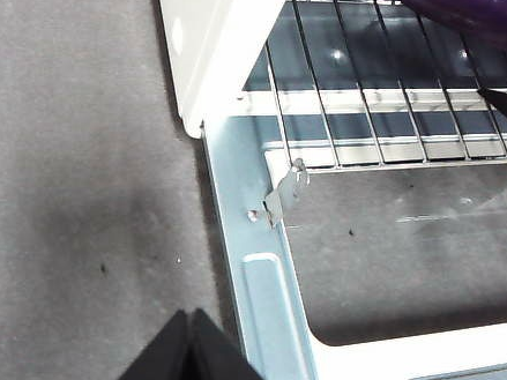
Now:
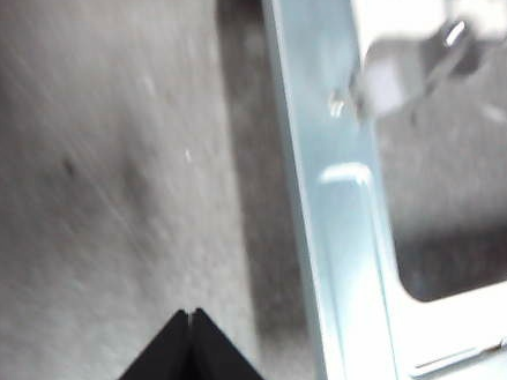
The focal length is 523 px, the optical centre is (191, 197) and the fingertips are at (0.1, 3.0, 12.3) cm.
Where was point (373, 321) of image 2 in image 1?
[287, 353]
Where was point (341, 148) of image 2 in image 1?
[258, 242]
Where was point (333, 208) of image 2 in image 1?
[254, 277]
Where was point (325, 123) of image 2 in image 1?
[246, 227]
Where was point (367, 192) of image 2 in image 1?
[279, 268]
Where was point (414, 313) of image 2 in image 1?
[323, 352]
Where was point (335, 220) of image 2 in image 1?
[255, 284]
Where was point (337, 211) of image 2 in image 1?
[257, 279]
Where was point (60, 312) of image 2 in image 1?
[95, 358]
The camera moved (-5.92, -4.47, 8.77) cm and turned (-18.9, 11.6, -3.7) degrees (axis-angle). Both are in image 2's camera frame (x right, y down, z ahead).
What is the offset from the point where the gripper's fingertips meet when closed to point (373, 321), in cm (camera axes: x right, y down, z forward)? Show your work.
In image 1: (287, 353)
Lens distortion: small
Without the rotation = (287, 353) rotated by (18.9, -11.6, 3.7) degrees = (173, 177)
Disparity in x = 173 − 373 = -200 px
Pixels from centre = 173 − 191 = -18 px
Depth = (focal length × move right − pixels from centre × move ahead) / disparity = (523 × (-5.92) − (-18) × 8.77) / (-200) = (-3096.16 − (-157.86)) / (-200) = -2938.3 / (-200) = 14.7 cm
Right of the camera = (x − centre x) × depth / focal length = (373 − 191) × 14.7 / 523 = 5.1 cm
Down from the camera = (y − centre y) × depth / focal length = (321 − 197) × 14.7 / 523 = 3.5 cm
Offset = (right, down, depth) − fingertips = (5.1, 3.5, 14.7) − (0.1, 3.0, 12.3) = (5.0, 0.5, 2.4) cm
Between the fingers? no
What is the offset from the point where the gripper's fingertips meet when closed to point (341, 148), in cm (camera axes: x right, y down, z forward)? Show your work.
In image 1: (258, 242)
Lens distortion: small
Without the rotation = (258, 242) rotated by (18.9, -11.6, 3.7) degrees = (154, 67)
Disparity in x = 154 − 341 = -187 px
Pixels from centre = 154 − 191 = -37 px
Depth = (focal length × move right − pixels from centre × move ahead) / disparity = (523 × (-5.92) − (-37) × 8.77) / (-187) = (-3096.16 − (-324.49)) / (-187) = -2771.67 / (-187) = 14.8 cm
Right of the camera = (x − centre x) × depth / focal length = (341 − 191) × 14.8 / 523 = 4.2 cm
Down from the camera = (y − centre y) × depth / focal length = (148 − 197) × 14.8 / 523 = -1.4 cm
Offset = (right, down, depth) − fingertips = (4.2, -1.4, 14.8) − (0.1, 3.0, 12.3) = (4.1, -4.4, 2.5) cm
Between the fingers? no
